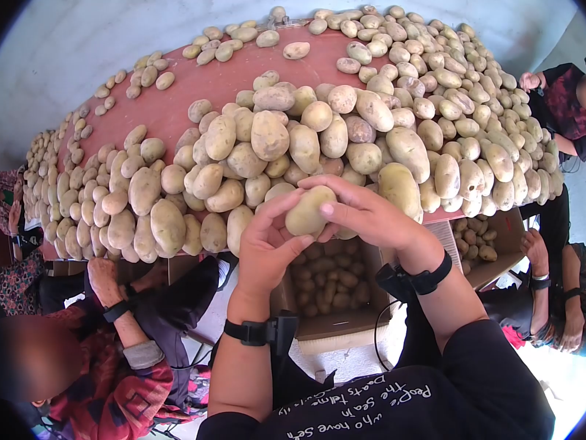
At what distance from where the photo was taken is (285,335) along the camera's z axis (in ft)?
0.98

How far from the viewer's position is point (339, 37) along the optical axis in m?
0.53

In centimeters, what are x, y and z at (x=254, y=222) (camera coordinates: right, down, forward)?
(-4.6, 0.3, 27.0)

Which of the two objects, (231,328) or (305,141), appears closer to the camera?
(231,328)

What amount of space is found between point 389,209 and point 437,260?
95 mm

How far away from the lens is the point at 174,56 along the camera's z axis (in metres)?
0.59

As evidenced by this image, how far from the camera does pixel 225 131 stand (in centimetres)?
30.6

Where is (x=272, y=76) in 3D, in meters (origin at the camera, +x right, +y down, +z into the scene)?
(-0.054, -0.347, 0.465)

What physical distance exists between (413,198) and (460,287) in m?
0.15

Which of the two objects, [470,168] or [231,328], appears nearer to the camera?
[231,328]

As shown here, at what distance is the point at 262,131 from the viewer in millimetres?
306

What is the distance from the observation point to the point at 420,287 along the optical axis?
252 millimetres

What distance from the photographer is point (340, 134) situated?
1.161 feet

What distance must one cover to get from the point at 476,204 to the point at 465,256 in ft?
1.62

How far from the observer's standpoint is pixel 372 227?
0.775 feet

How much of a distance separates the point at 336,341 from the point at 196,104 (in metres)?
0.70

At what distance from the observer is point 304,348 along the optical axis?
55.7 centimetres

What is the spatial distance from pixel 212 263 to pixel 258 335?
455 mm

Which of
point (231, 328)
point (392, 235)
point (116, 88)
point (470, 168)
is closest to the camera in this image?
point (392, 235)

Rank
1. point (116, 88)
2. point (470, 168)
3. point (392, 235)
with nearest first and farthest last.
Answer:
point (392, 235) → point (470, 168) → point (116, 88)

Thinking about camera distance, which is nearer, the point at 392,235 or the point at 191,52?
the point at 392,235

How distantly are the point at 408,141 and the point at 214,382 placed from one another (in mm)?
501

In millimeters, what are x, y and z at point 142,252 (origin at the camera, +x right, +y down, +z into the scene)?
(-295, 64, 368)
